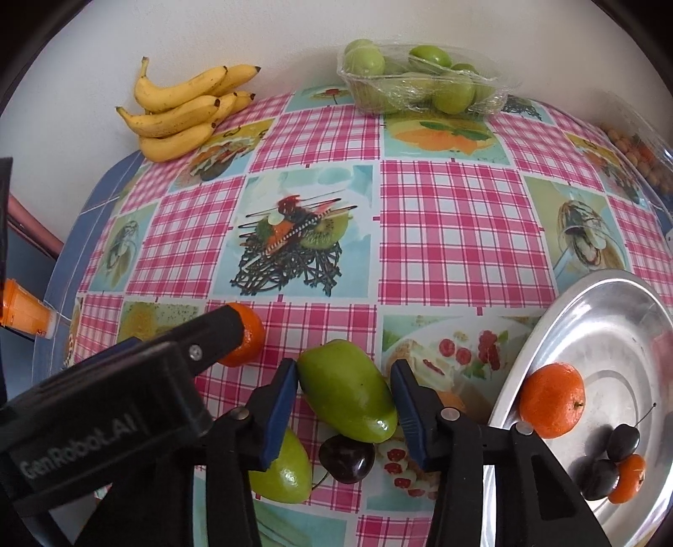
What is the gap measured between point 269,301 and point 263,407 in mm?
89

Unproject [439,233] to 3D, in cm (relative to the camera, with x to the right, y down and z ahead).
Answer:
(6.5, -4.2, 15.9)

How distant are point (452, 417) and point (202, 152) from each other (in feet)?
1.220

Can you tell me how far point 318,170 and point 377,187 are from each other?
5.4 centimetres

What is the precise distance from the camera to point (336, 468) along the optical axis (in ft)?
0.343

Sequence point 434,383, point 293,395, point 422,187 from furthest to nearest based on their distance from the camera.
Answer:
point 422,187, point 434,383, point 293,395

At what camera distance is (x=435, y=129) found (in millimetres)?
199

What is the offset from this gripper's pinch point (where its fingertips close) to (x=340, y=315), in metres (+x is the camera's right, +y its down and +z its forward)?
(-0.002, -0.025, 0.022)

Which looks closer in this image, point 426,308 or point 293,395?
point 293,395

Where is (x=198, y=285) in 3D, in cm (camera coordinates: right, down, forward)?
(-11.2, -0.9, 18.0)

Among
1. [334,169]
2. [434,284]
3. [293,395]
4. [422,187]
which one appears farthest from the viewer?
[334,169]

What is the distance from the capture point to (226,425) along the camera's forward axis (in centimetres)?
7.0

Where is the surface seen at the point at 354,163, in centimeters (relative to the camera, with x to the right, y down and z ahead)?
(1.1, -11.0, 19.5)

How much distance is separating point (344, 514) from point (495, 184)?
0.251 metres

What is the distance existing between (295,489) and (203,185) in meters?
0.274

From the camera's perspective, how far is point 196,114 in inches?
8.85

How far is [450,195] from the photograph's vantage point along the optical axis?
16.8 cm

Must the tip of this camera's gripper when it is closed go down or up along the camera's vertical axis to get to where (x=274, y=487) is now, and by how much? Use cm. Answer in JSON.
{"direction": "down", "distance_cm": 5.4}

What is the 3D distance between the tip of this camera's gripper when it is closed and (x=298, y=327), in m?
0.040

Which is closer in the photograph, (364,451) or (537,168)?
(364,451)

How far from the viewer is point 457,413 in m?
0.075

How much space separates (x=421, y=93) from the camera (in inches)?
7.14

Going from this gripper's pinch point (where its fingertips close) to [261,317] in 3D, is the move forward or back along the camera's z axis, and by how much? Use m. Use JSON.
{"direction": "forward", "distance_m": 0.031}

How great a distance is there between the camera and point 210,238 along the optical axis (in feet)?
0.640

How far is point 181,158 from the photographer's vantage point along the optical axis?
0.905ft

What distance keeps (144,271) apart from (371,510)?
0.903 ft

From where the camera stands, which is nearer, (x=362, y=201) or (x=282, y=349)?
(x=282, y=349)
